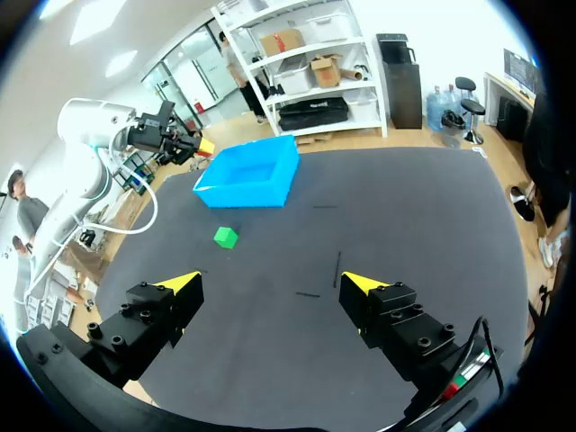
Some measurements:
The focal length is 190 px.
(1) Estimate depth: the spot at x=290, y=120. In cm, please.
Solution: Close to 177.6 centimeters.
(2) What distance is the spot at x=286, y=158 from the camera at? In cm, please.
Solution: Approximately 39.0 centimeters.
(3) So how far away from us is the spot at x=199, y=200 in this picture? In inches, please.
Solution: Somewhere near 21.2 inches.
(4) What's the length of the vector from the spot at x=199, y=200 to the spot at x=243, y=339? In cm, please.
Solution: ~41.8 centimeters
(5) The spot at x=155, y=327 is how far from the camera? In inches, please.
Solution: It's roughly 2.0 inches from the lens.
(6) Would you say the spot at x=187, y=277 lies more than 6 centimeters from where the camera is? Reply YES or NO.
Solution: YES
